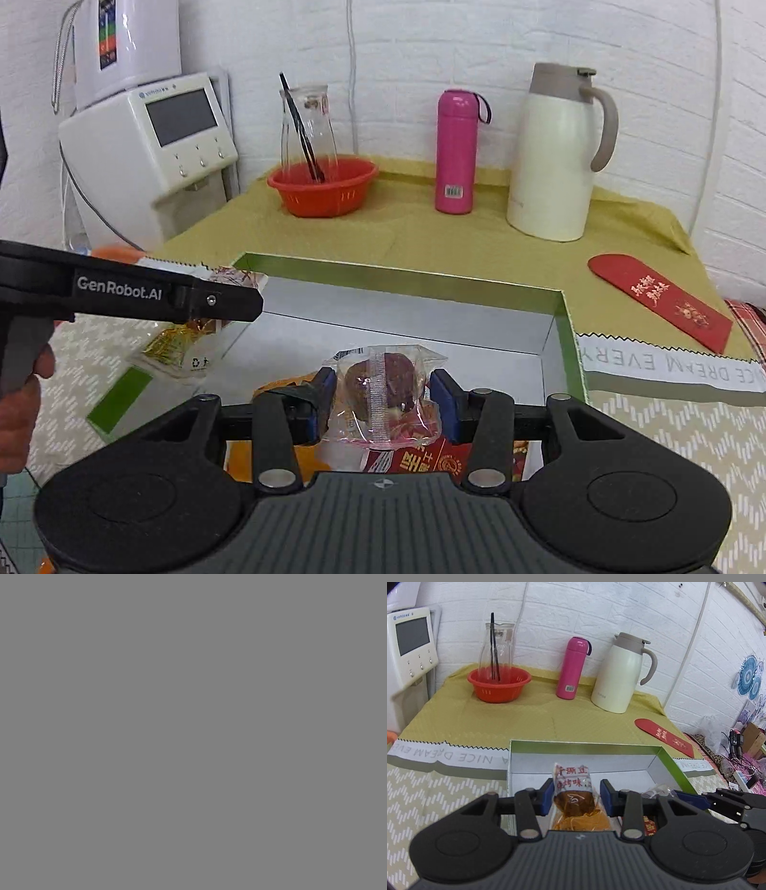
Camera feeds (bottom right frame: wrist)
[INFO] the pink flask at column 573, row 668 - width: 63 mm
[INFO] camera-to-yellow cloth at column 505, row 716 distance: 375 mm
[INFO] range to the white jug at column 620, row 672: 495 mm
